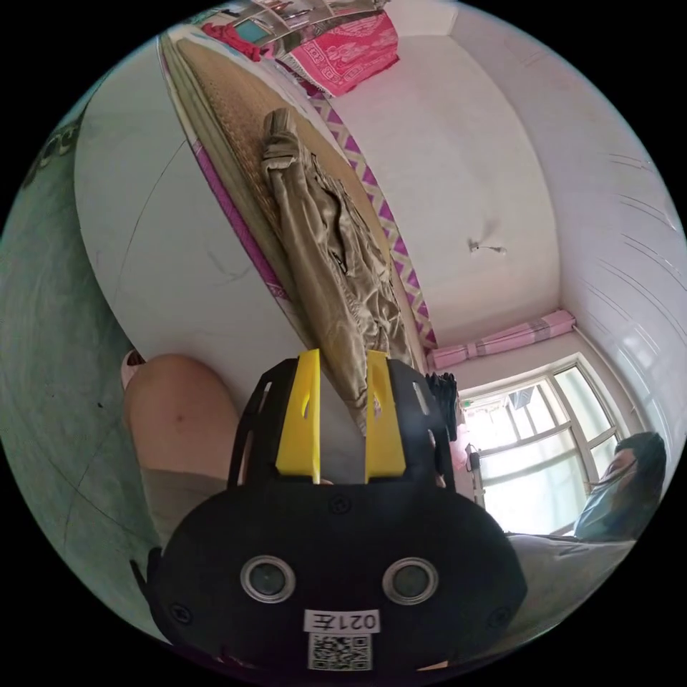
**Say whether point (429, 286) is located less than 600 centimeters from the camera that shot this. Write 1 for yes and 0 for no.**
1

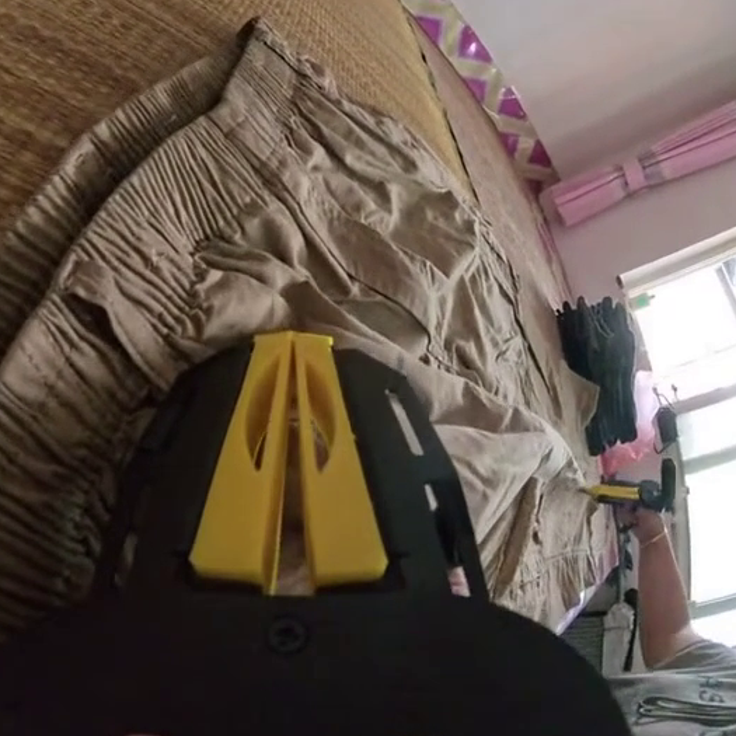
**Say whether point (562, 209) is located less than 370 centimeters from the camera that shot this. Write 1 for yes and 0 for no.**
1

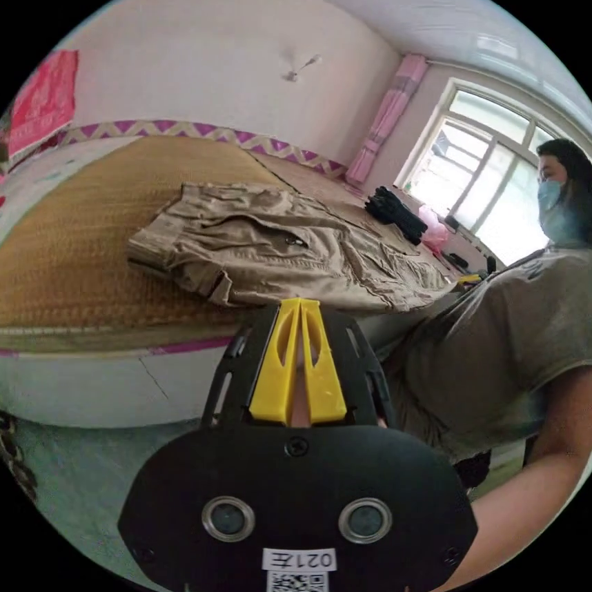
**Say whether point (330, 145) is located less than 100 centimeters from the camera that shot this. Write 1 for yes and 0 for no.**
0

